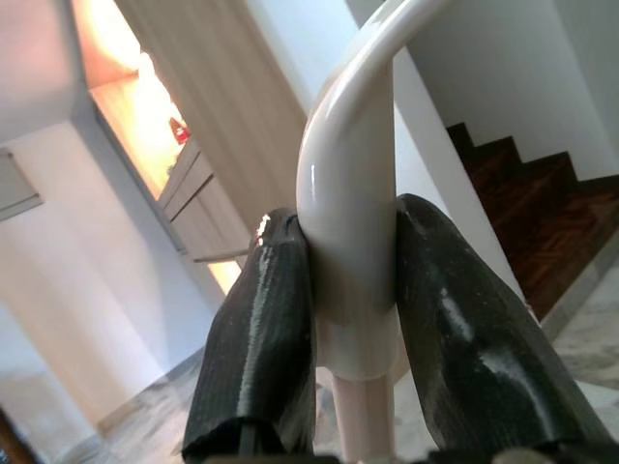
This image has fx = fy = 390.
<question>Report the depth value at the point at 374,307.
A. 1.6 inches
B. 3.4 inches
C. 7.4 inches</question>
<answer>B</answer>
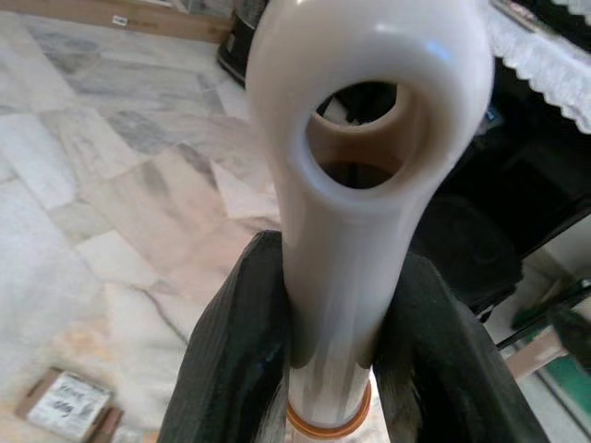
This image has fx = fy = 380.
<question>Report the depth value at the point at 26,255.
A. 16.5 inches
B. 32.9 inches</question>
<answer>B</answer>
